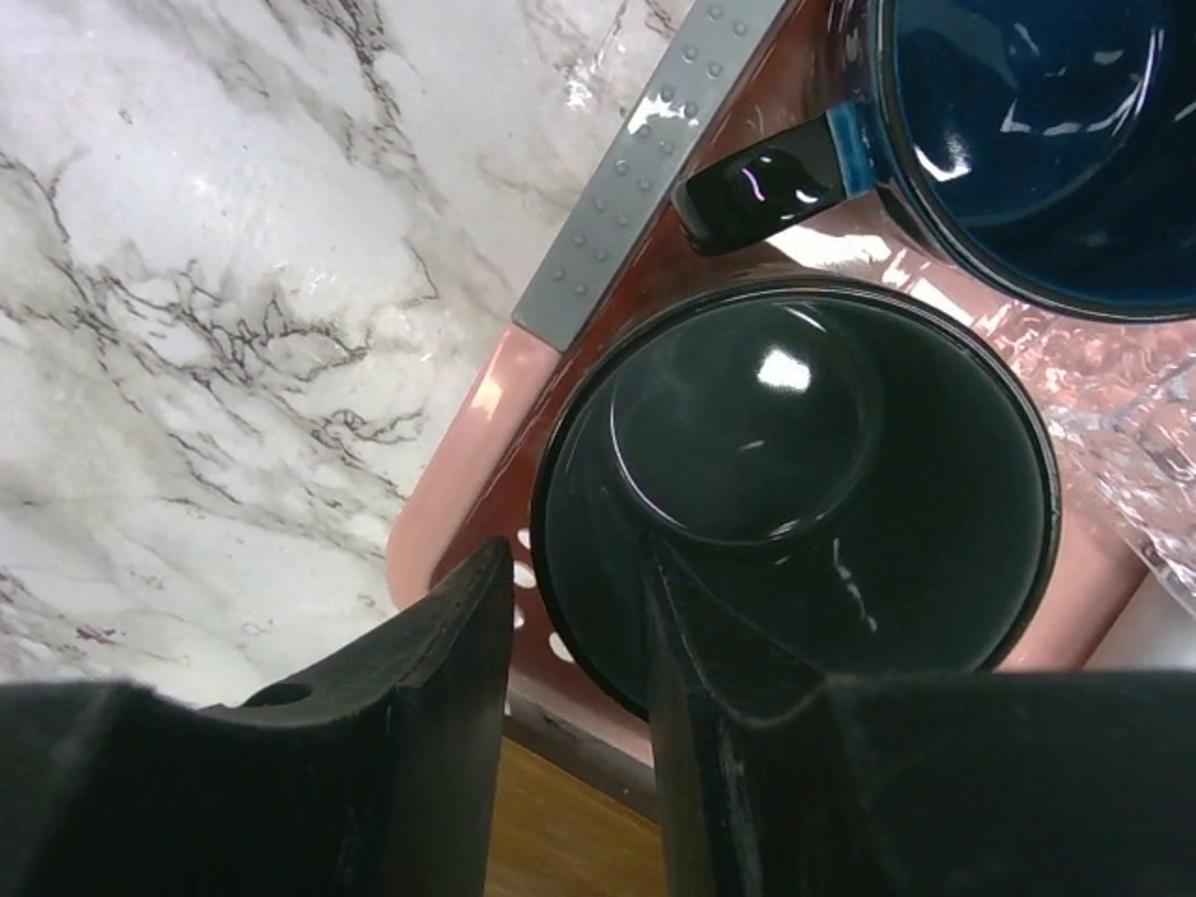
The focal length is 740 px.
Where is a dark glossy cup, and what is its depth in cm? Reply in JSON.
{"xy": [795, 486], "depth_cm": 19.0}
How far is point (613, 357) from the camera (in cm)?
11.8
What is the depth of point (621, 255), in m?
0.12
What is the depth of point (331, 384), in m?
0.22
